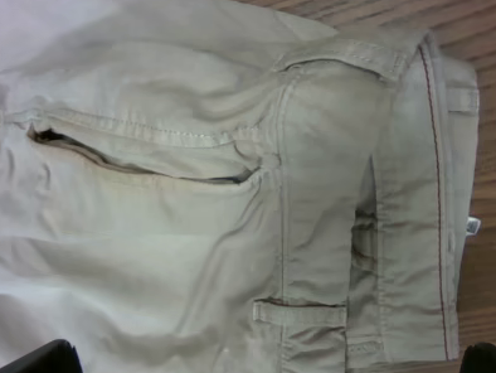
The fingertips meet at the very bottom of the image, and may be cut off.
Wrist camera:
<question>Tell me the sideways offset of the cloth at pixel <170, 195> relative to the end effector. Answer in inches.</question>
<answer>About 2.4 in to the left.</answer>
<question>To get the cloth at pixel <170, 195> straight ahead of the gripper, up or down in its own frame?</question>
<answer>Move down.</answer>
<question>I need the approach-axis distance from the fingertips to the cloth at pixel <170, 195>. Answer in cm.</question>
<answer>Still 15.5 cm.</answer>
